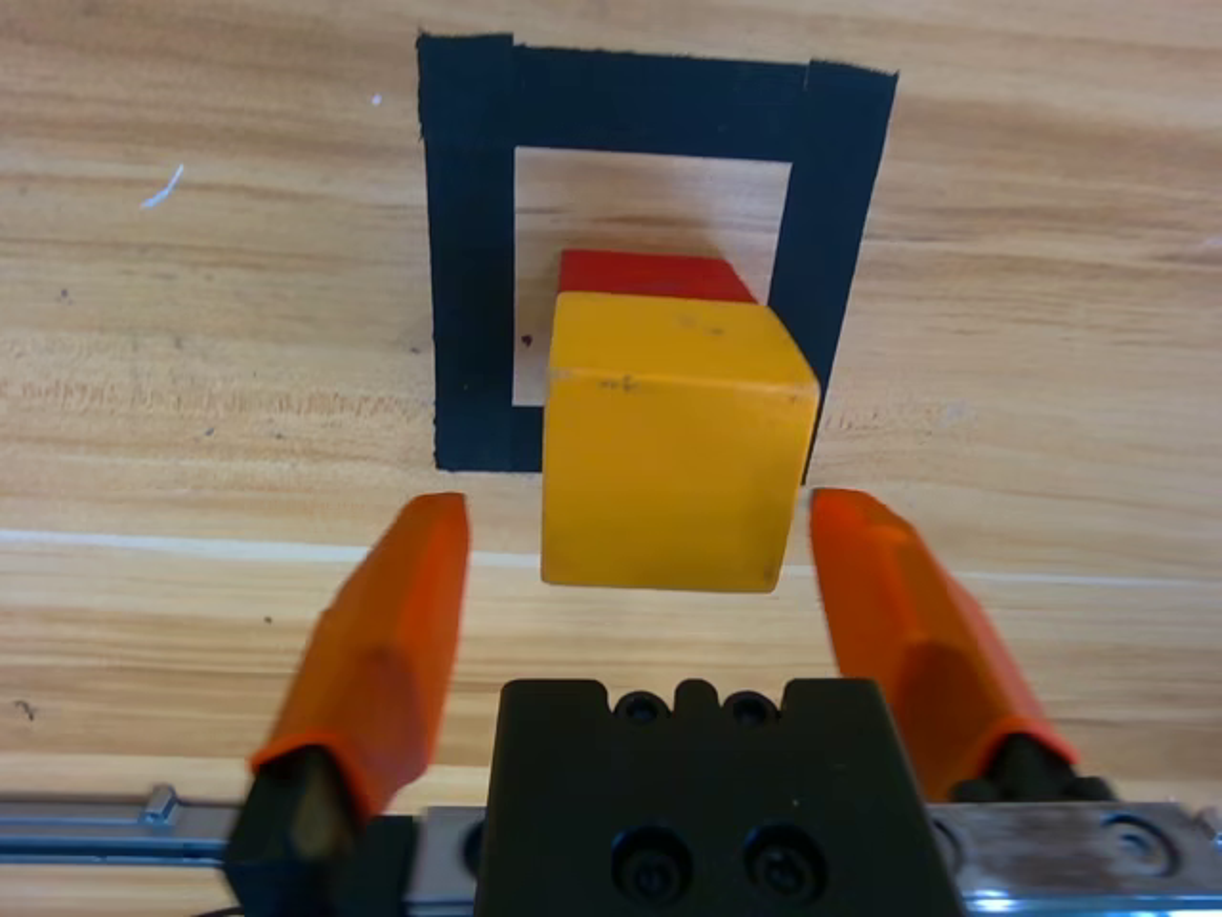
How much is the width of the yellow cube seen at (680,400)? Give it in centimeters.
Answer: 4.0 cm
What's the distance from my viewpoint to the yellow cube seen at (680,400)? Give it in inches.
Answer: 4.3 in
